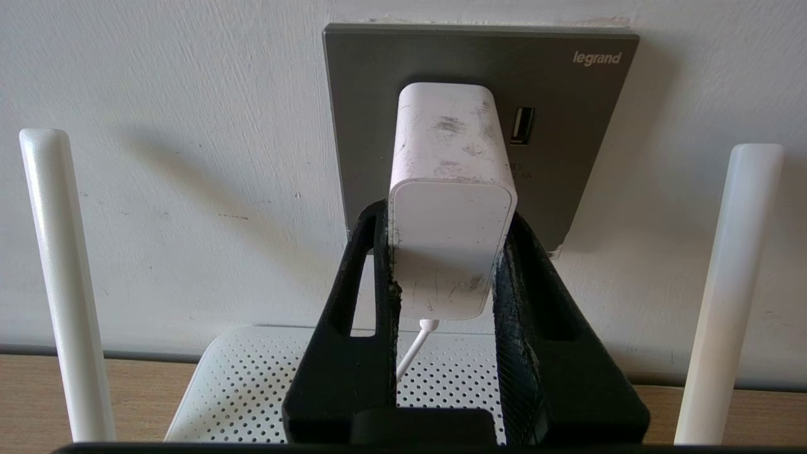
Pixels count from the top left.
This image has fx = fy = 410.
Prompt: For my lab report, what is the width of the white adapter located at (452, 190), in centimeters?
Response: Best guess: 3.0 cm.

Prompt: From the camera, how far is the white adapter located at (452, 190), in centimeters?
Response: The camera is 9.5 cm from the white adapter located at (452, 190).

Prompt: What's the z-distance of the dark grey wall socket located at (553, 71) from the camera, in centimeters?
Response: Approximately 11.6 cm.

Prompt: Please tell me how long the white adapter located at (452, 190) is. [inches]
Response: My estimate is 2.7 in.

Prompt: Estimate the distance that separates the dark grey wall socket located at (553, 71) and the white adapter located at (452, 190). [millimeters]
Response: Estimated: 51 mm.

